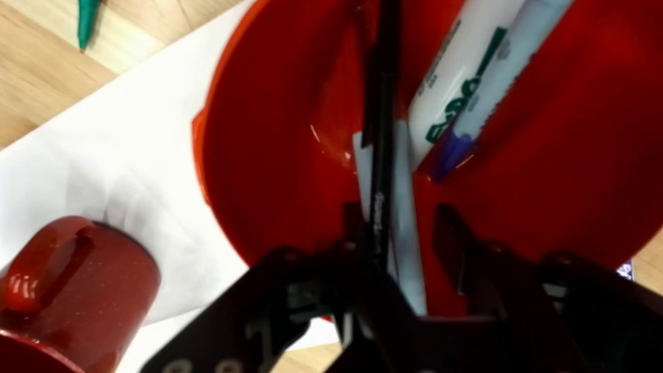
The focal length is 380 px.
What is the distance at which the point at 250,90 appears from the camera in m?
0.116

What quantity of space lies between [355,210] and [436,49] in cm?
7.7

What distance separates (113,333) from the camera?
0.200 metres

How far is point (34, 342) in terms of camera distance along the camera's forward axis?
6.47 inches

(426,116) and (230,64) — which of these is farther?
(426,116)

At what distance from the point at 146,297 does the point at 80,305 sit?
49 millimetres

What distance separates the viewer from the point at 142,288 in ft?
0.754

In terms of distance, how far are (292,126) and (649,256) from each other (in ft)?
0.716

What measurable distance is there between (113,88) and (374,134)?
0.437 feet

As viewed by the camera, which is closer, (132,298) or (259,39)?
(259,39)

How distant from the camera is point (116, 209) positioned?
225 mm

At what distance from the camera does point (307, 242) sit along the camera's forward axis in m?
0.158

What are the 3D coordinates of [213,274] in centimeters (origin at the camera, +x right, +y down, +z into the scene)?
(-7.7, 5.7, 24.8)

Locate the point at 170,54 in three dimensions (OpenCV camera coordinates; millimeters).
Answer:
(-74, -61, 174)

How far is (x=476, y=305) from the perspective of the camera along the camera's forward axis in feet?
0.413

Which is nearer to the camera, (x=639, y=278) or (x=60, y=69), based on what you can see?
(x=60, y=69)

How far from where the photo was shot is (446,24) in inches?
6.17

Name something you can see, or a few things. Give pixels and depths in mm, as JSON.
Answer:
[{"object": "pale marker", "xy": [497, 78], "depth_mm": 117}, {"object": "white Expo marker", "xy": [440, 103], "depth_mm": 134}, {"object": "slim black pen", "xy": [382, 155], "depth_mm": 138}, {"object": "pale pen", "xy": [408, 238], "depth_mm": 138}, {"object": "red bowl", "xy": [579, 187], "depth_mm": 141}]
